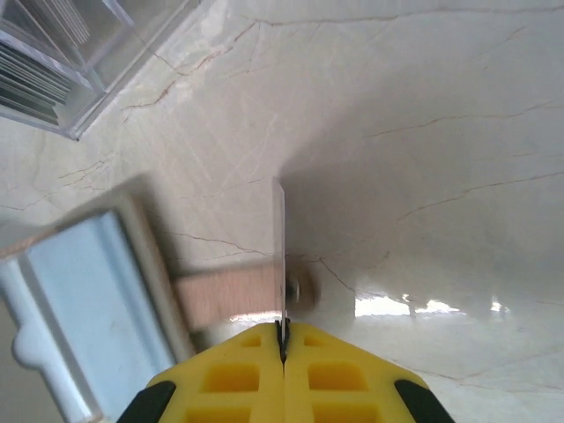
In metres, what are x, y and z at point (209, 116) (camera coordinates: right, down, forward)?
(-0.026, -0.037, 0.132)

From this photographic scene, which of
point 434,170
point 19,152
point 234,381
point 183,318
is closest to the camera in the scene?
point 234,381

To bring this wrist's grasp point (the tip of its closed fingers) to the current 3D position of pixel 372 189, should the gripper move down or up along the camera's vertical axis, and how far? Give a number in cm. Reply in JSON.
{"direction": "up", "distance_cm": 4.3}

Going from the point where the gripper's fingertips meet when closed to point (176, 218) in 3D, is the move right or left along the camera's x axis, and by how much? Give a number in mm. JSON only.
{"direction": "left", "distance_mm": 45}

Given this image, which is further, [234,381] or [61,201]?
[61,201]

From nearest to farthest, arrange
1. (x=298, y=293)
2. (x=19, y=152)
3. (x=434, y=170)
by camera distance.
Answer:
(x=434, y=170) → (x=298, y=293) → (x=19, y=152)

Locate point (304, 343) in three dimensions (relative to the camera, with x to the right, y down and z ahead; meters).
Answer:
(0.006, 0.030, 0.079)

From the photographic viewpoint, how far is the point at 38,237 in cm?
17.7

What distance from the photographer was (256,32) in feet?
0.390

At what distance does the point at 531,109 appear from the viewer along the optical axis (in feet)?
0.314

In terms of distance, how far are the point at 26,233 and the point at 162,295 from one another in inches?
3.89

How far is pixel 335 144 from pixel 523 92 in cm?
5.4

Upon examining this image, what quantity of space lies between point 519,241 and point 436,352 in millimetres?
46

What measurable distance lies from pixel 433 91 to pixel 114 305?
0.482 ft

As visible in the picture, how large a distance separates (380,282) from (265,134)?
0.219ft

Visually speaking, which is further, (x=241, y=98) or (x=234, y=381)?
(x=241, y=98)

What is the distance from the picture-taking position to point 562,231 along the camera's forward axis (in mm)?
99

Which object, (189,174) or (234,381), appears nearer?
(234,381)

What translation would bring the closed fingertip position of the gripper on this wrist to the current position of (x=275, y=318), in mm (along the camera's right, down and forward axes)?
(-2, 8, 47)

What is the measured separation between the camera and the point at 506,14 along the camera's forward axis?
93 millimetres

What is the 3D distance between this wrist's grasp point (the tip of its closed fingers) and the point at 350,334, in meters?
0.046

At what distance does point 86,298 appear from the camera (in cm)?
15.3

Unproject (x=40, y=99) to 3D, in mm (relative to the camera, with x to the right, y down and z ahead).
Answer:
(-97, -46, 140)

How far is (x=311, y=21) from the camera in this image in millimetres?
112

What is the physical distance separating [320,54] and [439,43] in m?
0.036

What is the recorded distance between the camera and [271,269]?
13.6cm

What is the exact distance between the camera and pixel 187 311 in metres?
0.154
